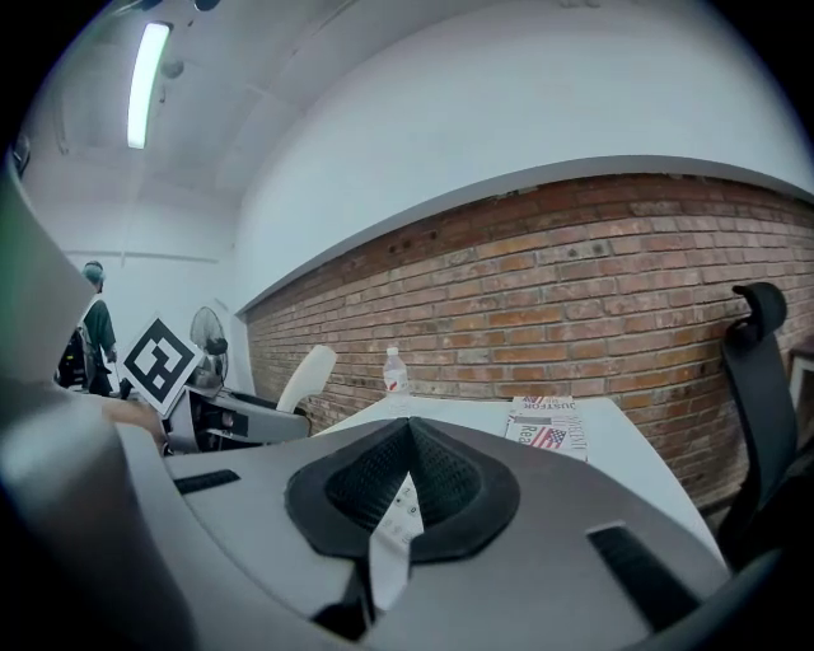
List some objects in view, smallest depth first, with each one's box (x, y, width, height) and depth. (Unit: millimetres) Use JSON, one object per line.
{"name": "white chair", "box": [276, 345, 61, 68], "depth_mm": 192}
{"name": "folded newspaper", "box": [505, 397, 83, 65], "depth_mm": 338}
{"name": "clear plastic bottle", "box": [383, 347, 27, 70], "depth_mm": 543}

